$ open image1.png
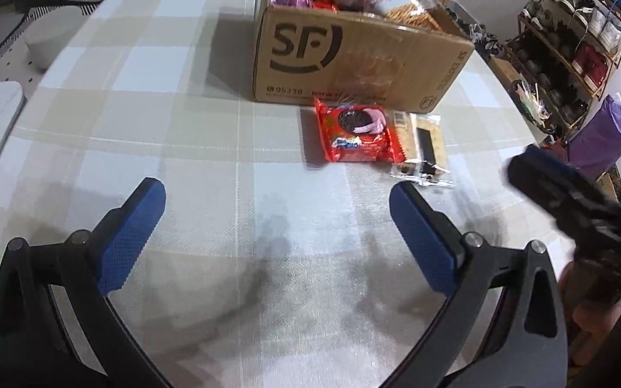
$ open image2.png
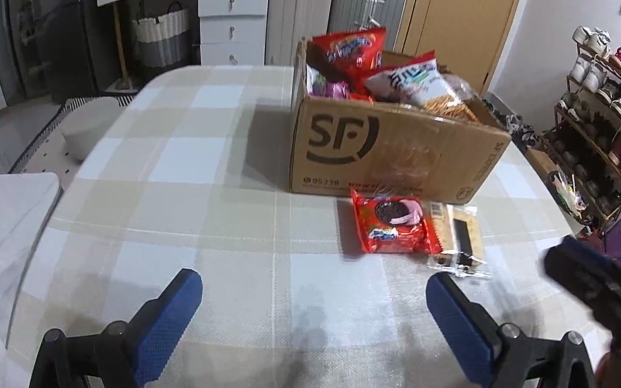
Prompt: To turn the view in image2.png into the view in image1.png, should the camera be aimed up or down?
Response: Down

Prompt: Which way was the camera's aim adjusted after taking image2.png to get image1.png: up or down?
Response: Down

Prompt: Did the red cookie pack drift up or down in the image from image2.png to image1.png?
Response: Up

